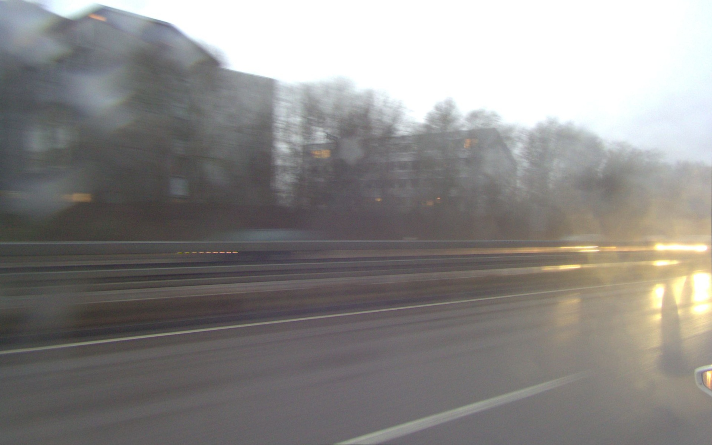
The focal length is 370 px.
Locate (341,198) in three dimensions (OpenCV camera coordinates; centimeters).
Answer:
(-141, -204, 2969)

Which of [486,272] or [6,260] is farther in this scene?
[486,272]

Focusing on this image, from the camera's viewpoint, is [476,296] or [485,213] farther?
[485,213]

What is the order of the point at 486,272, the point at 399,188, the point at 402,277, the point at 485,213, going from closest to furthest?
the point at 402,277 < the point at 486,272 < the point at 399,188 < the point at 485,213

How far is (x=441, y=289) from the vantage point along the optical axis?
854cm

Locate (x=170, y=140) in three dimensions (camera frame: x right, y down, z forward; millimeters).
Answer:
(-11889, -5119, 22980)

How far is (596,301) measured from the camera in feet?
25.1

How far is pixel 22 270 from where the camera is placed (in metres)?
5.32

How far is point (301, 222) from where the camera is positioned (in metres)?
31.1

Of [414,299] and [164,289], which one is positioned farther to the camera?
[414,299]

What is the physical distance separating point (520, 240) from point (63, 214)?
2408 cm

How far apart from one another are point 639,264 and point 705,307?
9072 mm

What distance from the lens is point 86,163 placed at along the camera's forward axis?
23.4m

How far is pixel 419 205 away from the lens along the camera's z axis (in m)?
33.0

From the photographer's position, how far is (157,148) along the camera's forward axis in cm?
2397

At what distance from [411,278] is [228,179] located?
121ft

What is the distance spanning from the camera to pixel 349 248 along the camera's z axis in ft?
26.5

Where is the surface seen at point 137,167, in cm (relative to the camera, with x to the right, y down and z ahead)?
(-1433, -362, 2369)

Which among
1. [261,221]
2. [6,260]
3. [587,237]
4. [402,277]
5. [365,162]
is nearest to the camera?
[6,260]

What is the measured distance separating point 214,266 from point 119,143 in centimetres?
2531

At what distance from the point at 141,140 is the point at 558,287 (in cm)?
2759

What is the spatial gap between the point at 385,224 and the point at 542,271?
60.1 feet

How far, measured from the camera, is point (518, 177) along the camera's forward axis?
3623 cm
